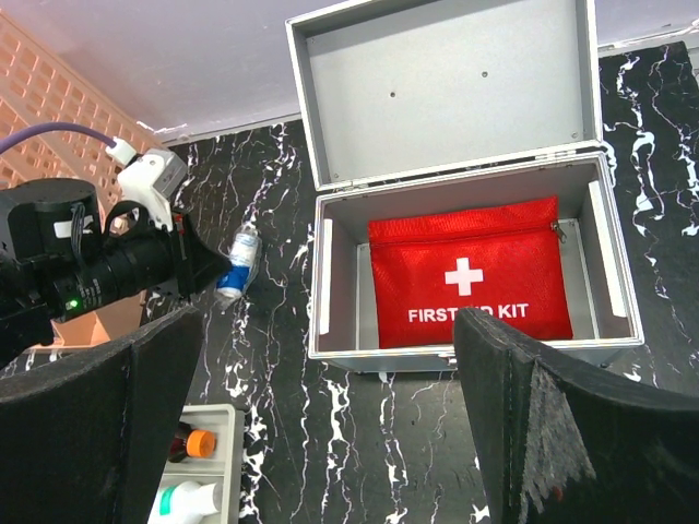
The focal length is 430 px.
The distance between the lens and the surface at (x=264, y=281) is 55.3 centimeters.
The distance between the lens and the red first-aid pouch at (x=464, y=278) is 42.0 centimeters.
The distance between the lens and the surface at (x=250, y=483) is 46.9 centimeters.
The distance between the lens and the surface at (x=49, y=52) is 50.6 centimeters.
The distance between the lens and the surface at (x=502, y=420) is 10.4 centimeters.
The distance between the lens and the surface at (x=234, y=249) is 55.5 centimeters.
